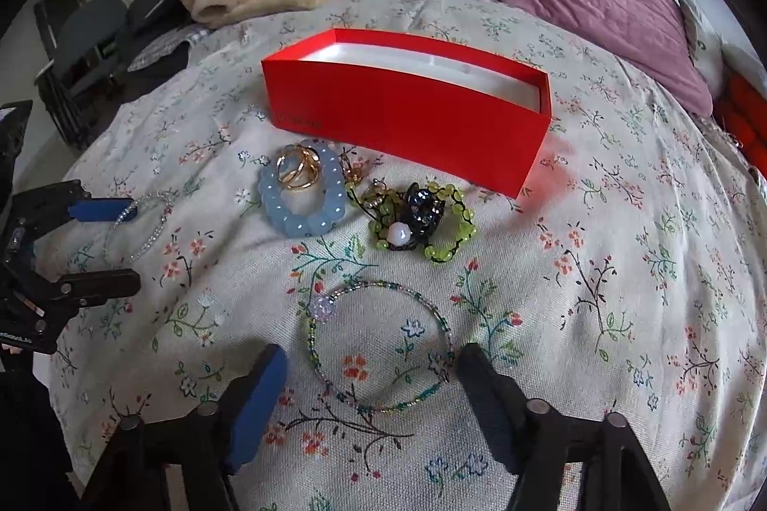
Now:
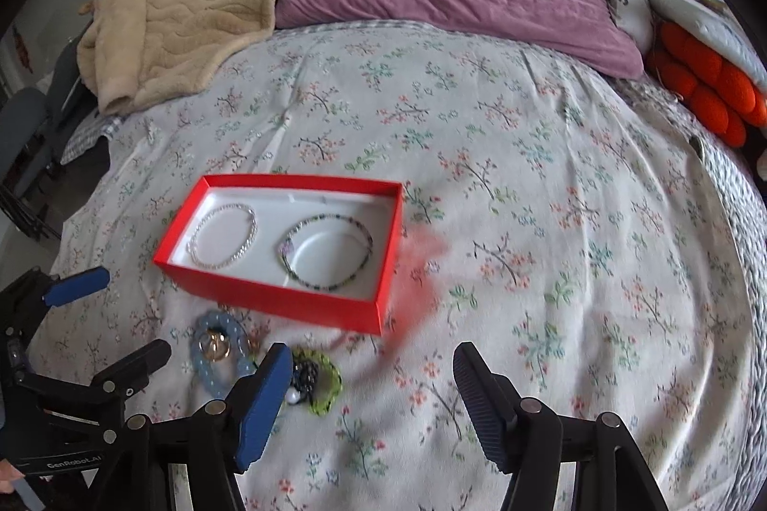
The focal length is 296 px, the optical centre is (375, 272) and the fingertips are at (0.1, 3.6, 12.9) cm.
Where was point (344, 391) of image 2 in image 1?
[475, 238]
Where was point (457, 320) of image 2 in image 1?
[592, 204]
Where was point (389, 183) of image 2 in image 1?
[536, 72]
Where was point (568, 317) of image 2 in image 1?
[675, 248]
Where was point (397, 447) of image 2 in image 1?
[536, 327]
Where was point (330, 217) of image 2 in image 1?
[472, 83]
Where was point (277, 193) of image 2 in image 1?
[415, 55]
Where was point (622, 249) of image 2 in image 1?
[703, 220]
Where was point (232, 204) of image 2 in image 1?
[361, 55]
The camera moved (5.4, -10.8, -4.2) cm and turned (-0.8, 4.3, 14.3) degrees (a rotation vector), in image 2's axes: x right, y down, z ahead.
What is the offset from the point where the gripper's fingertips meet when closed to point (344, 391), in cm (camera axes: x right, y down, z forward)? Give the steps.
Same point in image 1: (475, 238)
Lens distortion: small
With the camera's turn undone = (475, 238) rotated by (0.8, -4.3, -14.3) degrees = (440, 214)
Parallax in y = 214 − 391 = -177 px
Pixels from centre = 214 − 272 = -58 px
Depth = (focal length × move down − pixels from centre × move ahead) ÷ parallax = (296 × (-10.8) − (-58) × (-4.2)) ÷ (-177) = (-3196.8 − 243.6) ÷ (-177) = -3440.4 ÷ (-177) = 19.4 cm
Right of the camera ≈ -2.2 cm
Down from the camera ≈ 8.4 cm
From the fingertips = (right, down, depth) − fingertips = (-2.2, 8.4, 19.4) − (0.1, 3.6, 12.9) = (-2.3, 4.8, 6.5) cm
If I closed now, would that point be between the fingertips? no
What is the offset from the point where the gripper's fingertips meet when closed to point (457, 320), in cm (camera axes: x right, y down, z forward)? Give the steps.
Same point in image 1: (592, 204)
Lens distortion: too large to triangulate
Estimated depth ≈ 19.8 cm
Right of the camera ≈ 5.7 cm
Down from the camera ≈ 3.3 cm
From the fingertips = (right, down, depth) − fingertips = (5.7, 3.3, 19.8) − (0.1, 3.6, 12.9) = (5.6, -0.3, 6.9) cm
If I closed now, would that point be between the fingertips? no
